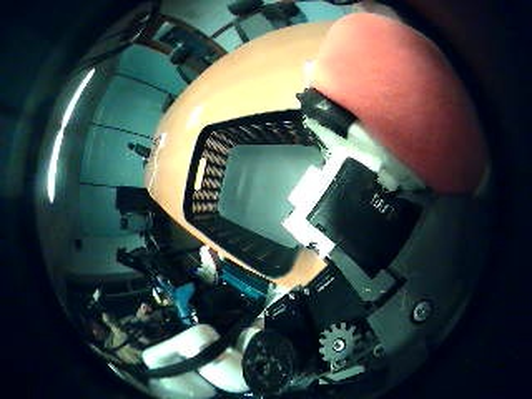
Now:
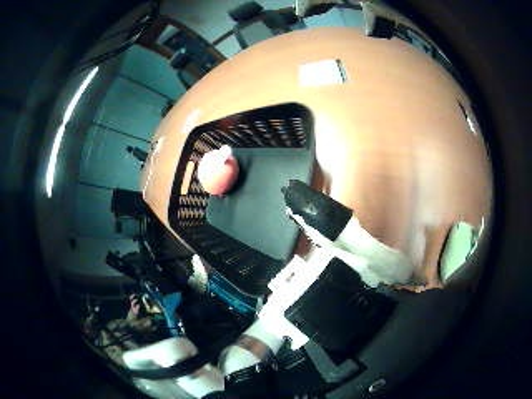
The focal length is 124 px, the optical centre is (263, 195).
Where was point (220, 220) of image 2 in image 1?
[233, 212]
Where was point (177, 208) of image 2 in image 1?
[191, 203]
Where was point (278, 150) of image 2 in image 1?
[286, 147]
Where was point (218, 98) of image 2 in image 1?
[223, 94]
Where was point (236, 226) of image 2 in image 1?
[249, 217]
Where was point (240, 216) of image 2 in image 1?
[252, 208]
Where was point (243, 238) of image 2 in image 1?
[255, 228]
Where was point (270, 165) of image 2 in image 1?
[279, 161]
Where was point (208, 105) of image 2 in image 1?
[213, 101]
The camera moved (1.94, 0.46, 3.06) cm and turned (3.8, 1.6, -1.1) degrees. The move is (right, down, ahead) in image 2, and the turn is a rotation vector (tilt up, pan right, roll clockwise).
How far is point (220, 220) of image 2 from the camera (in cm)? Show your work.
Same point in image 1: (233, 212)
Lens distortion: small
Corrected for the turn = (233, 212) rotated by (-3.8, -1.6, 1.1) degrees = (229, 220)
Shift in x = 229 - 220 = 9 px, too small to triangulate
Depth by eye: about 38.4 cm
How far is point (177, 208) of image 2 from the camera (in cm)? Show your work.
Same point in image 1: (191, 203)
Lens distortion: too large to triangulate
Depth by eye: about 33.8 cm
